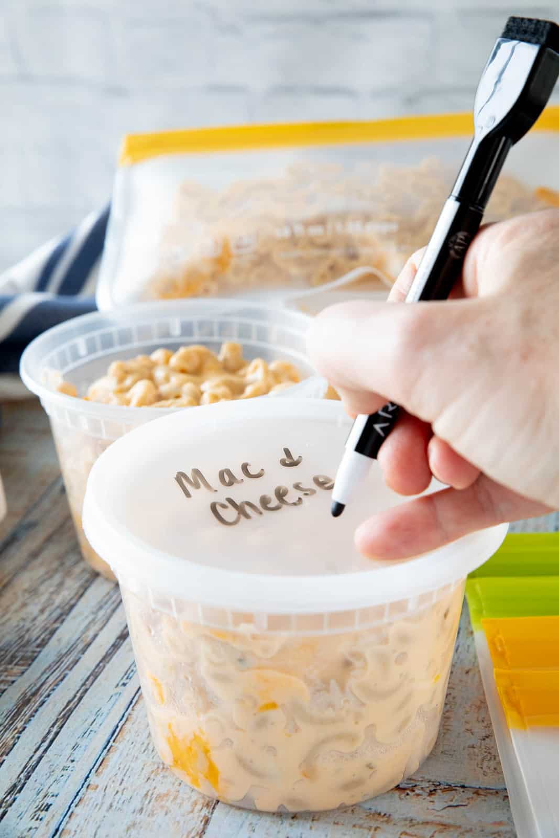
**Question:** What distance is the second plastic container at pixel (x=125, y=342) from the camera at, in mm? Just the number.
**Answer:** 517

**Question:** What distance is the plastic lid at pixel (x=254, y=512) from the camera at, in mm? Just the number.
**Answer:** 349

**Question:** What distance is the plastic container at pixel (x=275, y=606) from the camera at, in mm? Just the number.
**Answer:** 310

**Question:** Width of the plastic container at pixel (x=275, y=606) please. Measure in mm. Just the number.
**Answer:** 111

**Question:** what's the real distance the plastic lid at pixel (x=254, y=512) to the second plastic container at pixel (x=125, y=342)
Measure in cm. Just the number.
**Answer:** 18.5

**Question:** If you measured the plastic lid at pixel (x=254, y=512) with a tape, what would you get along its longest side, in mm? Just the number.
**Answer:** 108

